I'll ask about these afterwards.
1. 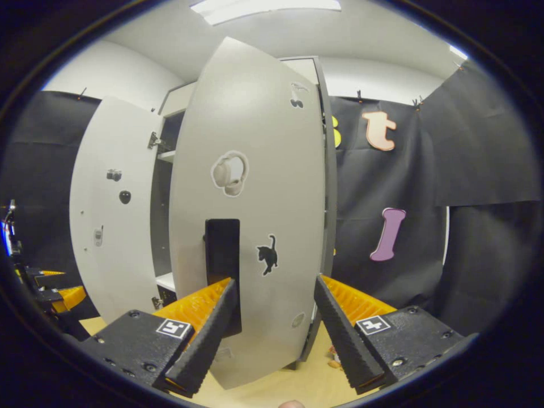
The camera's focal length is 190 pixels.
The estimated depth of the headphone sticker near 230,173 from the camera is 19 cm.
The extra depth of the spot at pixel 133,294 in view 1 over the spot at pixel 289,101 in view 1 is 8 cm.
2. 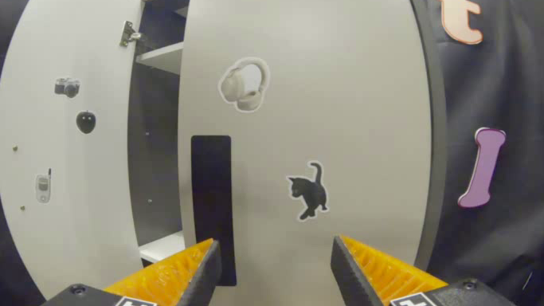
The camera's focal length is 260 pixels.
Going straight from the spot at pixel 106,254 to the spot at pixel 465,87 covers 101 cm.
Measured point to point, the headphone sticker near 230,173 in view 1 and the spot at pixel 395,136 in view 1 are 89 cm apart.
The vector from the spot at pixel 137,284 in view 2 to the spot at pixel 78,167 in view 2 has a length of 35 cm.
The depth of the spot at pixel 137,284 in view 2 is 9 cm.
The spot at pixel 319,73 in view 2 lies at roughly 25 cm from the camera.
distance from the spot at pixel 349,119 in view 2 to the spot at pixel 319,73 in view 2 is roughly 6 cm
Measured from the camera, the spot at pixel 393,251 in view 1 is 68 cm away.
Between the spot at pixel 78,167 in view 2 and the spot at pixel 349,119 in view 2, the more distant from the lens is the spot at pixel 78,167 in view 2.
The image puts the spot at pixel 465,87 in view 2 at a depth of 58 cm.
